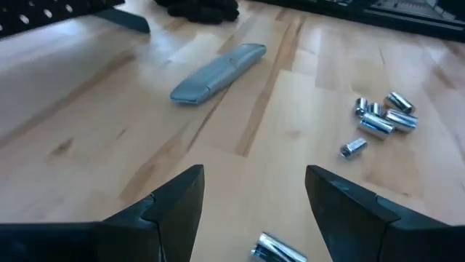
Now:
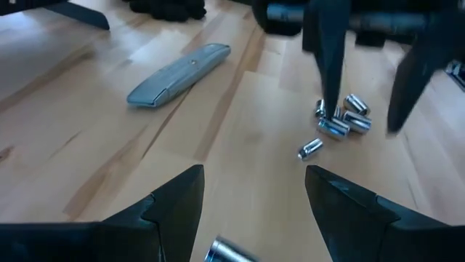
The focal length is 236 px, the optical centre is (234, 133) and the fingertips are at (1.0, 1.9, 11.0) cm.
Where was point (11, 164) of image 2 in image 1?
[71, 155]
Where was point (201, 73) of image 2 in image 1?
[239, 71]
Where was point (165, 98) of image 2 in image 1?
[205, 95]
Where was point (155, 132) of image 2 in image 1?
[197, 127]
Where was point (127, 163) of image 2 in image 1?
[173, 155]
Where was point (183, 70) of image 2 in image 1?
[222, 68]
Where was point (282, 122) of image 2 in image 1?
[321, 120]
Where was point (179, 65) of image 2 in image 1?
[218, 64]
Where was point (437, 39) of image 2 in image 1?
out of view
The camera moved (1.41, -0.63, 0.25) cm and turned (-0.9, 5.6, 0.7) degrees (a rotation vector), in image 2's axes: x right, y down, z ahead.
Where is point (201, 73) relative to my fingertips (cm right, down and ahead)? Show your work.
Same point in image 1: (239, 71)
Lens distortion: small
Without the rotation = (239, 71) rotated by (0.9, -5.6, -0.7) degrees = (215, 67)
Disparity in x = 215 - 201 = 14 px
Pixels from centre = 215 - 234 = -19 px
Depth = (focal length * move right - pixels from centre * move ahead) / disparity = (236 * 1.41 - (-19) * 0.25) / 14 = (332.76 - (-4.75)) / 14 = 337.51 / 14 = 24.1 cm
Right of the camera = (x - centre x) * depth / focal length = (201 - 234) * 24.1 / 236 = -3.4 cm
Down from the camera = (y - centre y) * depth / focal length = (73 - 133) * 24.1 / 236 = -6.1 cm
From the fingertips = (right, down, depth) - fingertips = (-3.4, -6.1, 24.1) - (1.0, 1.9, 11.0) = (-4.4, -8.0, 13.1) cm
Between the fingers? no
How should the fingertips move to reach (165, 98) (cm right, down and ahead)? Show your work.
Same point in image 1: (205, 95)
Lens distortion: small
Without the rotation = (205, 95) rotated by (0.9, -5.6, -0.7) degrees = (181, 91)
Disparity in x = 181 - 165 = 16 px
Pixels from centre = 181 - 234 = -53 px
Depth = (focal length * move right - pixels from centre * move ahead) / disparity = (236 * 1.41 - (-53) * 0.25) / 16 = (332.76 - (-13.25)) / 16 = 346.01 / 16 = 21.6 cm
Right of the camera = (x - centre x) * depth / focal length = (165 - 234) * 21.6 / 236 = -6.3 cm
Down from the camera = (y - centre y) * depth / focal length = (98 - 133) * 21.6 / 236 = -3.2 cm
From the fingertips = (right, down, depth) - fingertips = (-6.3, -3.2, 21.6) - (1.0, 1.9, 11.0) = (-7.3, -5.1, 10.6) cm
Between the fingers? no
